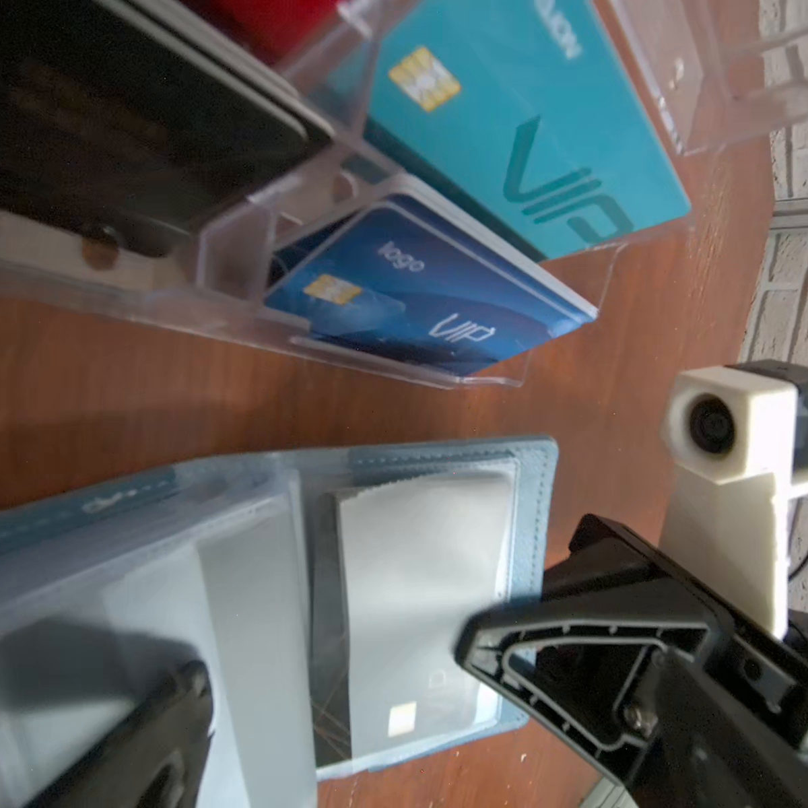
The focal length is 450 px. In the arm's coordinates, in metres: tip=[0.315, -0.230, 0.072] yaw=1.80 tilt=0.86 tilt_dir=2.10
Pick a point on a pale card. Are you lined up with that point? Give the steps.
Pale card: at (415, 580)
Spot straight below the gripper: (330, 611)
Offset right in the picture ≈ 0.023 m
Offset up in the picture ≈ 0.001 m
Picture right, in the arm's axes = (cos(yaw), sin(yaw)) = (cos(1.80), sin(1.80)) = (-0.227, 0.974)
Picture up, in the arm's axes = (-sin(yaw), cos(yaw)) = (-0.974, -0.227)
Move = offset right * picture right + offset up * picture up = 0.023 * (-0.227, 0.974) + 0.001 * (-0.974, -0.227) = (-0.006, 0.022) m
Target = tip + move = (0.315, -0.230) + (-0.006, 0.022) = (0.309, -0.208) m
Length of the move = sqrt((-0.006)^2 + 0.022^2) = 0.023 m
Lined up (within 0.02 m)? 0.023 >= 0.02, so no
